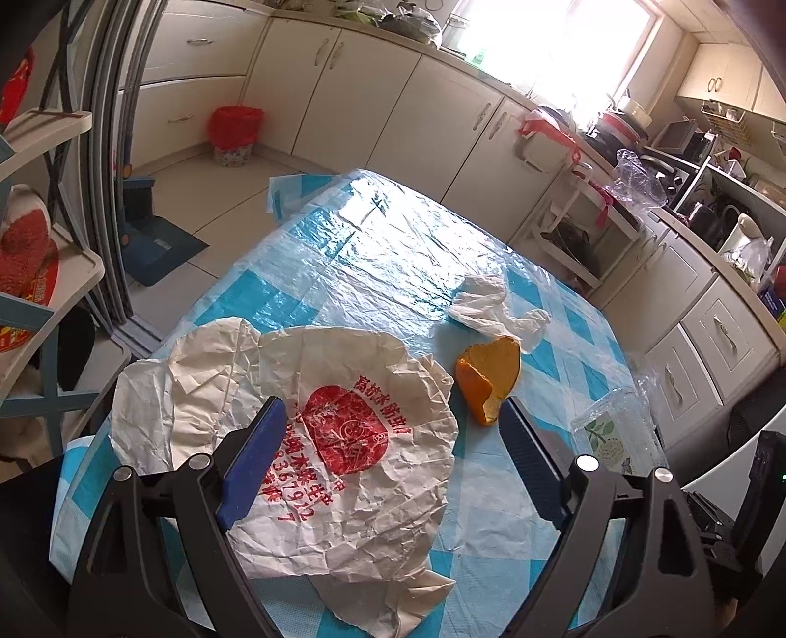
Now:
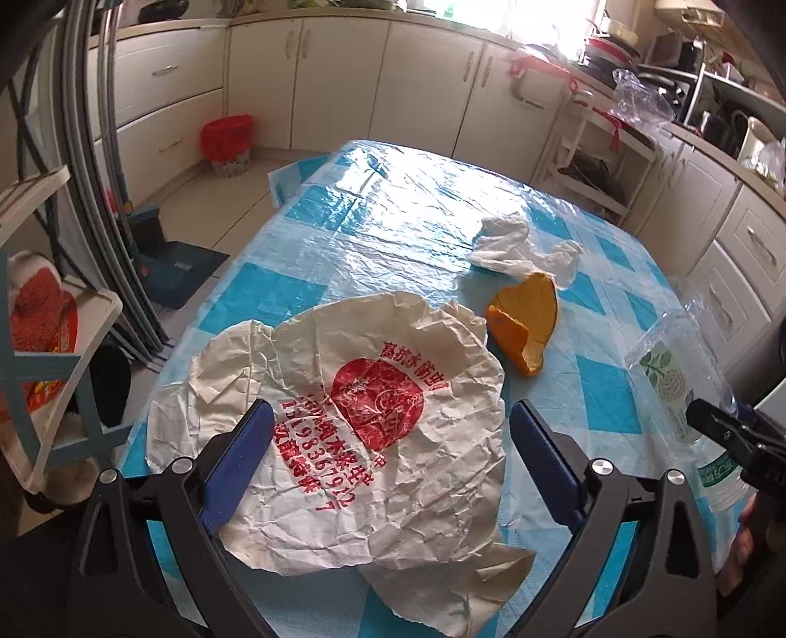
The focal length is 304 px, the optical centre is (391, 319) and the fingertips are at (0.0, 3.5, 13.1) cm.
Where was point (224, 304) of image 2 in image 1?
[222, 305]
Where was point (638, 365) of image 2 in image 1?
[582, 430]
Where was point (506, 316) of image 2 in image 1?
[474, 370]
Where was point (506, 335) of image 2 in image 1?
[471, 387]
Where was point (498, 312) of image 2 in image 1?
[467, 365]
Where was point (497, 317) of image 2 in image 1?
[466, 370]
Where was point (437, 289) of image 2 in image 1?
[415, 334]
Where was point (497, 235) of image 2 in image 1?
[476, 294]
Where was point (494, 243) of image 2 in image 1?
[473, 301]
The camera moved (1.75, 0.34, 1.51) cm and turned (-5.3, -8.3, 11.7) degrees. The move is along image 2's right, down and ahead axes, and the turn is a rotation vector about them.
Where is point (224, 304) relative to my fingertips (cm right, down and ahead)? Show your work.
In image 1: (222, 305)
Lens distortion: noticeable, but triangulation still works here
With the camera's turn undone = (222, 305) rotated by (5.3, 8.3, -11.7) degrees = (273, 307)
Disparity in x = 273 - 224 = 49 px
Pixels from centre = 273 - 391 = -118 px
Depth = (focal length * move right - pixels from centre * move ahead) / disparity = (304 * 1.75 - (-118) * 1.51) / 49 = (532 - (-178.18)) / 49 = 710.18 / 49 = 14.5 cm
Right of the camera ≈ -8.9 cm
Down from the camera ≈ -0.8 cm
From the fingertips = (right, down, depth) - fingertips = (-8.9, -0.8, 14.5) - (0.0, 3.5, 13.1) = (-8.9, -4.3, 1.4) cm
Between the fingers? no
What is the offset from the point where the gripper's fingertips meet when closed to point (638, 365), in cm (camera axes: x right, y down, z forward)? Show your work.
In image 1: (582, 430)
Lens distortion: too large to triangulate
Depth ≈ 17.9 cm
Right of the camera ≈ 19.5 cm
Down from the camera ≈ 3.6 cm
From the fingertips = (right, down, depth) - fingertips = (19.5, 3.6, 17.9) - (0.0, 3.5, 13.1) = (19.5, 0.1, 4.8) cm
Between the fingers? no
